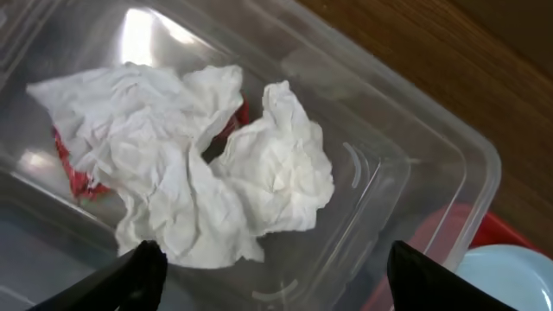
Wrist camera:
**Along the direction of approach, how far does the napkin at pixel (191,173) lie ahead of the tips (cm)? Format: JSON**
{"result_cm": 9.8}

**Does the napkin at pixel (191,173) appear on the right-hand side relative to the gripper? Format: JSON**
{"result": false}

